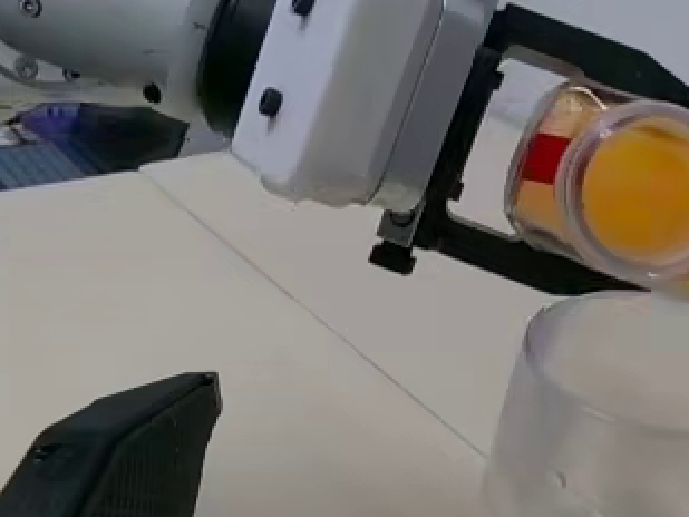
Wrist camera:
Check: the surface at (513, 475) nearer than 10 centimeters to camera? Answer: no
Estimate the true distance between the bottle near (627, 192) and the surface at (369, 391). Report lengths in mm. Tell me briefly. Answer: The distance from the bottle near (627, 192) to the surface at (369, 391) is 287 millimeters.
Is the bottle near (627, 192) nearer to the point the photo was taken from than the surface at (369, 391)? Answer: yes
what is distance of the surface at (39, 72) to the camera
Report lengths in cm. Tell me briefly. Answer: The z-distance from the camera to the surface at (39, 72) is 22.9 centimeters.
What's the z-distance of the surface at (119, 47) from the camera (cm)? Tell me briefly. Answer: The surface at (119, 47) has a depth from the camera of 22.0 centimeters.
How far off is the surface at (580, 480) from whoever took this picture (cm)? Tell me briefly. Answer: The depth of the surface at (580, 480) is 17.3 centimeters.
